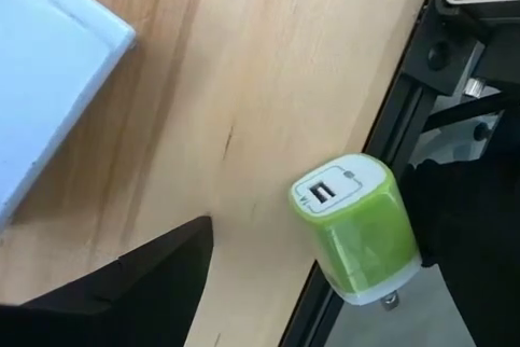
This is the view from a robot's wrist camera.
Q: Planning a pinch grasp: is the small lime-green charger cube narrower than the 0.5 inches finger gap?
(A) No
(B) Yes
A: (A) No
Q: Guess how far the small lime-green charger cube is from the lens.
(A) 3.6 inches
(B) 12.9 inches
(C) 5.5 inches
(D) 8.5 inches
A: (A) 3.6 inches
Q: The small lime-green charger cube: how long?
(A) 2.4 inches
(B) 1.7 inches
(C) 1.1 inches
A: (B) 1.7 inches
